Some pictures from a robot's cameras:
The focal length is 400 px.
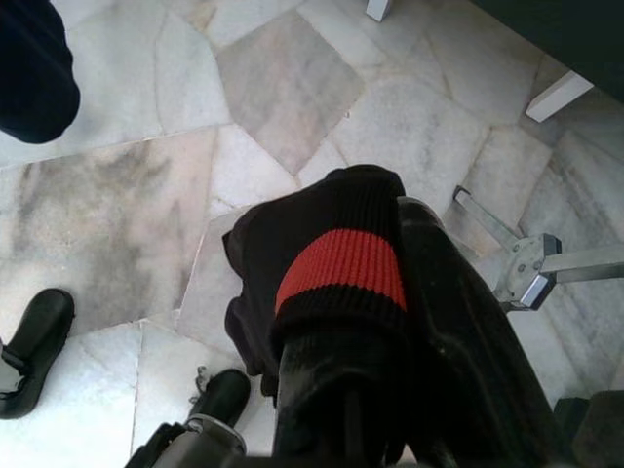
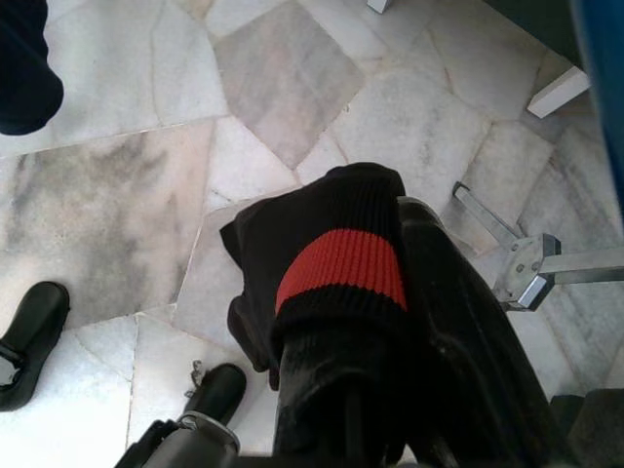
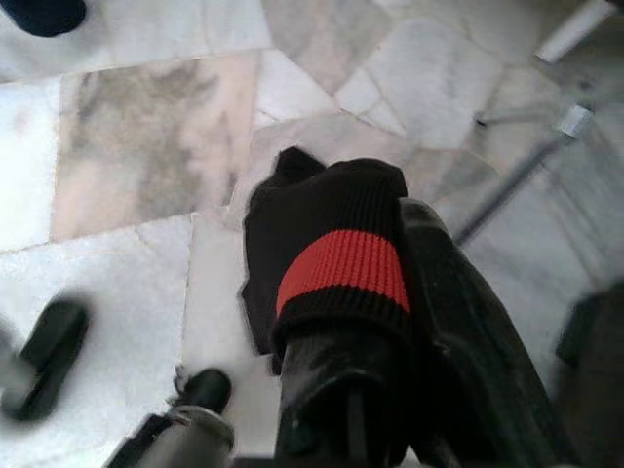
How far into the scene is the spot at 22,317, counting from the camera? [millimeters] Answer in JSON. {"result_mm": 596}
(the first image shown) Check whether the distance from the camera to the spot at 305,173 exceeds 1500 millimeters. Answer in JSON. {"result": false}
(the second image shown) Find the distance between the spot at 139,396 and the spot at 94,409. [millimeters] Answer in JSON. {"result_mm": 68}
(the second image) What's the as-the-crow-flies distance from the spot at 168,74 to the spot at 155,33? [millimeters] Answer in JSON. {"result_mm": 87}
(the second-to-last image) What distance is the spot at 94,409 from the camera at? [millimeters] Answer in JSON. {"result_mm": 598}
